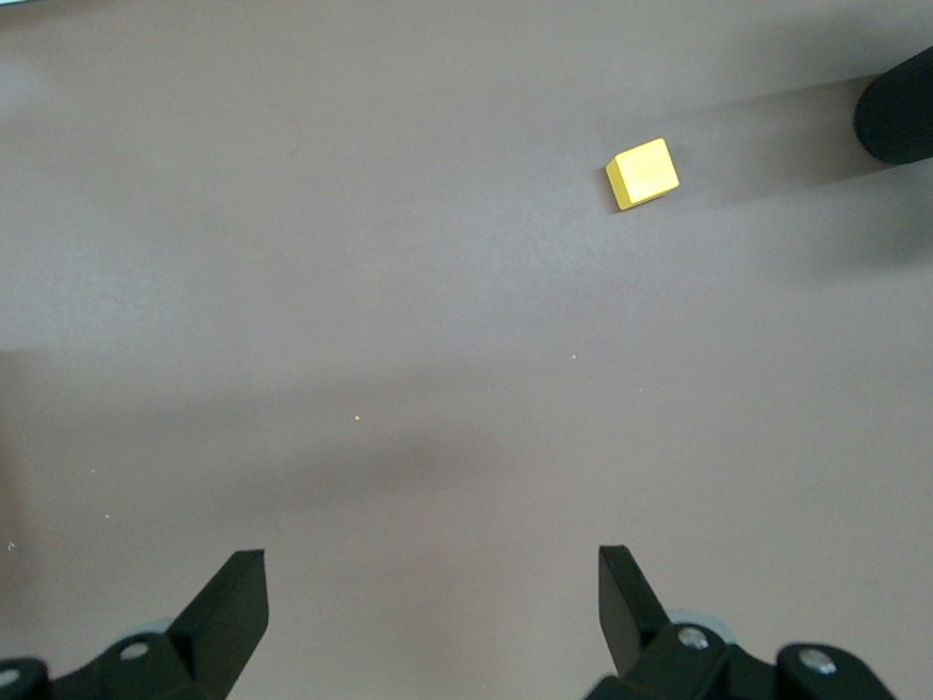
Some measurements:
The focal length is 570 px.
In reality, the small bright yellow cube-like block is 6.0 centimeters wide.
